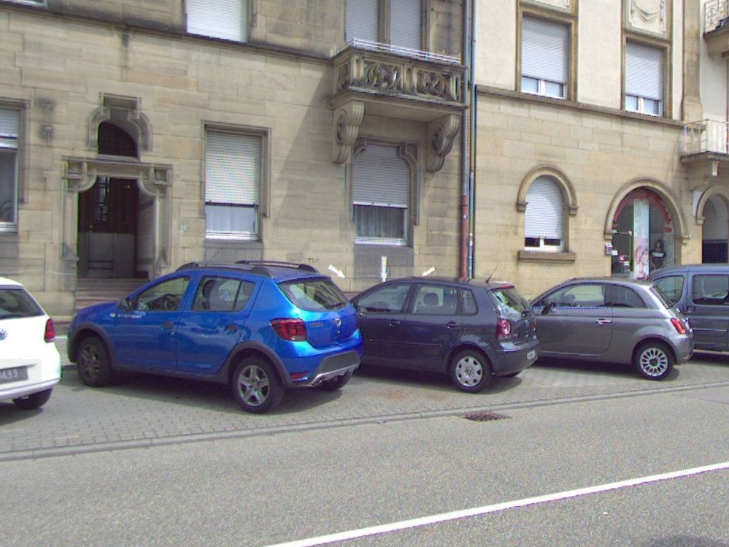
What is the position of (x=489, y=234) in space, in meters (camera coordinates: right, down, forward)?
(2.99, -0.89, 16.85)

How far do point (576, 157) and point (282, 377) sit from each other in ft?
40.5

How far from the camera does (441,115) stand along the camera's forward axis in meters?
15.3

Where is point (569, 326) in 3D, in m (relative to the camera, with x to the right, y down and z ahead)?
(3.33, 0.82, 11.40)

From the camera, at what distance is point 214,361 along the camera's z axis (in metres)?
8.55

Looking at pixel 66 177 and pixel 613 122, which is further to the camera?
pixel 613 122

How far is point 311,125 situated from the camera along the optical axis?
1491 centimetres

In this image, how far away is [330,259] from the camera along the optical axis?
15.2m

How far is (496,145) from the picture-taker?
16885 millimetres

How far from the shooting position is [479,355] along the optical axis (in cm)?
963

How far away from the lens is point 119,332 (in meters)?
9.27

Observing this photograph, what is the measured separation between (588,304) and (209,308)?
605 cm

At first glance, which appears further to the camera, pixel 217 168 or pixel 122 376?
pixel 217 168

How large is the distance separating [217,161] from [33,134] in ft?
10.4

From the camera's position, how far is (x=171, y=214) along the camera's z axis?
13.8m

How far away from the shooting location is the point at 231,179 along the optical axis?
47.6 feet

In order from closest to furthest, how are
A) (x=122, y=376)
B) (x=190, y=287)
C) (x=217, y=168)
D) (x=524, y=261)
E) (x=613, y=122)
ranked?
(x=190, y=287) < (x=122, y=376) < (x=217, y=168) < (x=524, y=261) < (x=613, y=122)

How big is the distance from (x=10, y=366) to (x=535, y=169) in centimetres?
1301

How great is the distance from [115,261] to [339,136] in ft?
18.4

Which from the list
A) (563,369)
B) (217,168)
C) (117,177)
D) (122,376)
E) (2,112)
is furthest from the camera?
(117,177)

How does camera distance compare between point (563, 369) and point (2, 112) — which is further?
point (2, 112)

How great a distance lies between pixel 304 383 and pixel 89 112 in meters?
6.95

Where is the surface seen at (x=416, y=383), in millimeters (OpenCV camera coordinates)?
(730, 1445, 9875)
